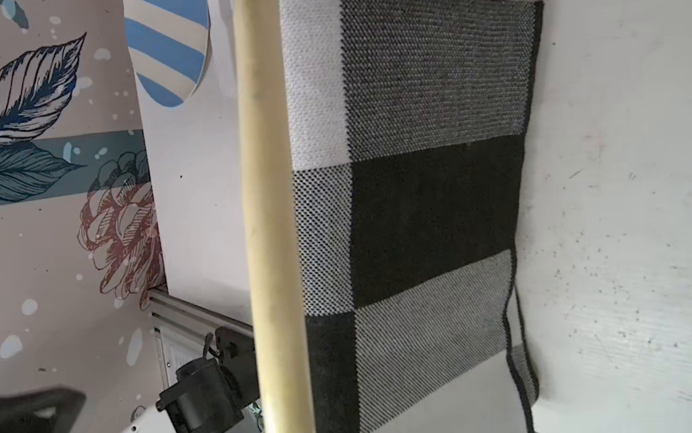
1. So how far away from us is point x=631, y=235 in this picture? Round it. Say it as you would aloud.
thirty-three centimetres
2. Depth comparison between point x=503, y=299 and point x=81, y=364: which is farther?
point x=81, y=364
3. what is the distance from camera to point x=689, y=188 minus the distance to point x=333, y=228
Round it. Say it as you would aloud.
nine centimetres
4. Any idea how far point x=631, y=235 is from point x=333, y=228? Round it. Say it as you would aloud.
twenty-two centimetres
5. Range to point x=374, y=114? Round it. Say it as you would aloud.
twenty-three centimetres
